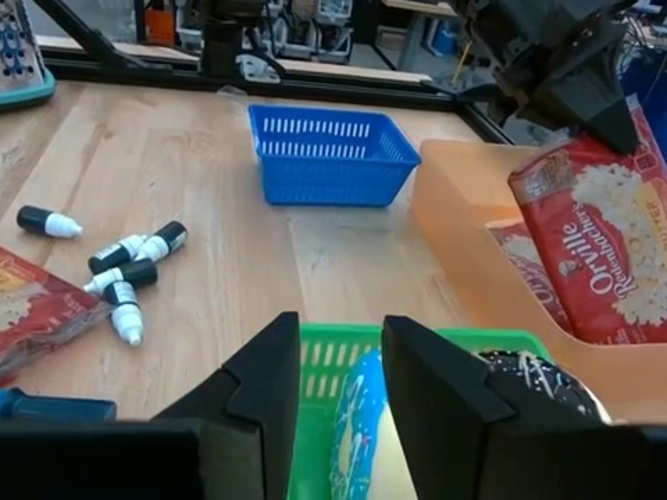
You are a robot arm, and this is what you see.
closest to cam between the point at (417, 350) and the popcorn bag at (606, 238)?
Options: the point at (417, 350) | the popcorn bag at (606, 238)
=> the point at (417, 350)
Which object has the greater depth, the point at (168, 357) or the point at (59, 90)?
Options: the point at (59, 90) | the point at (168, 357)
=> the point at (59, 90)
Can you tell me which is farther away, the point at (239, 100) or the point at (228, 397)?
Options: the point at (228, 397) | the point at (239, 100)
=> the point at (239, 100)
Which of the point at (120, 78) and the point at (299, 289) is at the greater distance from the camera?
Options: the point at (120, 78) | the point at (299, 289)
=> the point at (120, 78)
